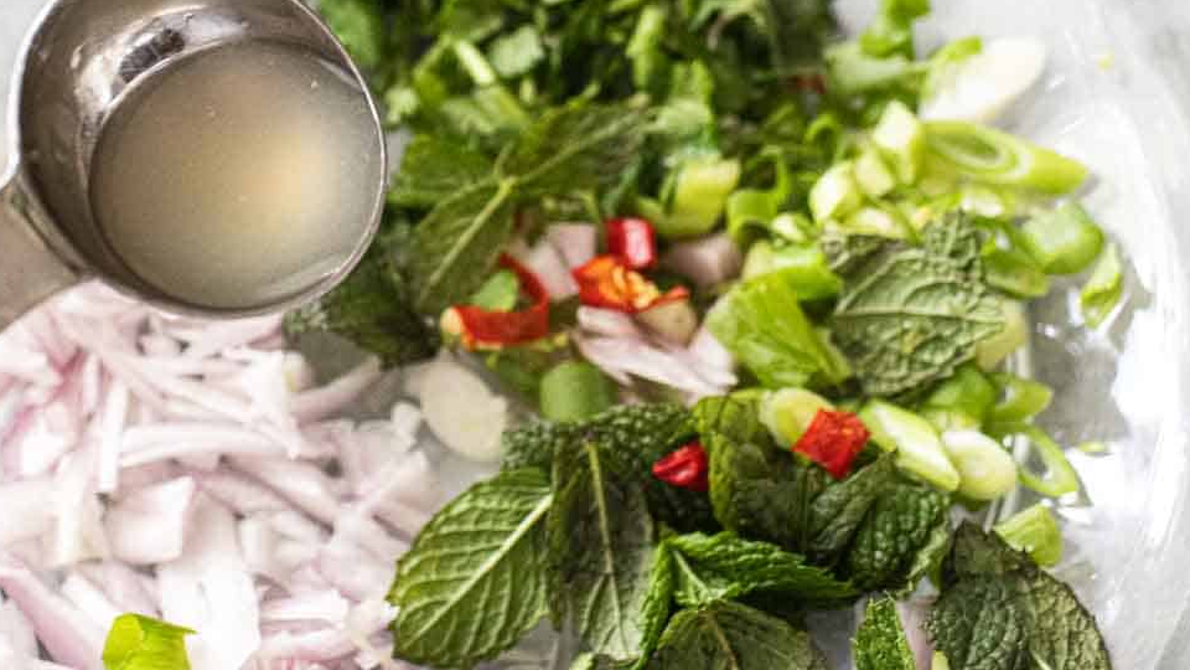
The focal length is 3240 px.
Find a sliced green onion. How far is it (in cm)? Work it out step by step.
Position in the image: (1002, 158)
Opposite edges: (924, 130), (1082, 183)
Size in the image = sqrt((1082 - 924)**2 + (183 - 130)**2) = 167 px
True size ~ 2.9 cm
Depth = focal length * true size / size in the image = 3240 * 2.9 / 167 = 56.3 cm
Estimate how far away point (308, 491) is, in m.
0.55
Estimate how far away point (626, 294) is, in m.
0.55
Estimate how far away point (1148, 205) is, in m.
0.57
